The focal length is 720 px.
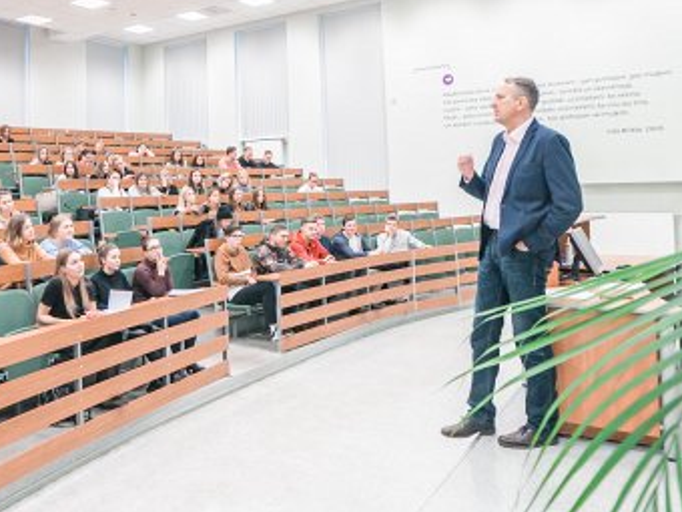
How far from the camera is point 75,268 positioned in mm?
3607

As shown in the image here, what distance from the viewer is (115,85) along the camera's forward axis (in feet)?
43.4

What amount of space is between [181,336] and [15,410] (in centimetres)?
98

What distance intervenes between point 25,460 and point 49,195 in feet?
12.2

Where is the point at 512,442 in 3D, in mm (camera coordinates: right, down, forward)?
(541, 601, 2670)

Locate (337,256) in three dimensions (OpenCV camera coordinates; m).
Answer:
(-0.06, -0.02, 6.60)

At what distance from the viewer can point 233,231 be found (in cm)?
561

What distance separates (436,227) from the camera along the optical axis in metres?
8.08

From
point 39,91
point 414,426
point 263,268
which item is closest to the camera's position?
point 414,426

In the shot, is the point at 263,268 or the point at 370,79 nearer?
the point at 263,268

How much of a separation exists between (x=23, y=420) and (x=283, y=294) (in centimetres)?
244

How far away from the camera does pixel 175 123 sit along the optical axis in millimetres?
13315

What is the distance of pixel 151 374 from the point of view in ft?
11.8

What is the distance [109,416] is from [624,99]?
808 centimetres

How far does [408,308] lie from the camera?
668 centimetres

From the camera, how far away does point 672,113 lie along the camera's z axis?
9248 mm

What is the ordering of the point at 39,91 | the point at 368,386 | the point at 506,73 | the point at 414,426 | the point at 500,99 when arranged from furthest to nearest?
the point at 39,91, the point at 506,73, the point at 368,386, the point at 414,426, the point at 500,99

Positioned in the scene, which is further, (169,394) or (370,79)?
(370,79)

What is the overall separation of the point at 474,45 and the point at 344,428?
778 centimetres

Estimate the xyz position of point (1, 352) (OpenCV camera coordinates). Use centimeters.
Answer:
(-133, 38, 269)

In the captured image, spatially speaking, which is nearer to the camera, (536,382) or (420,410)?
(536,382)

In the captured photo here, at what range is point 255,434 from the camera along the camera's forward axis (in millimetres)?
3576

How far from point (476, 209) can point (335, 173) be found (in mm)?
2226
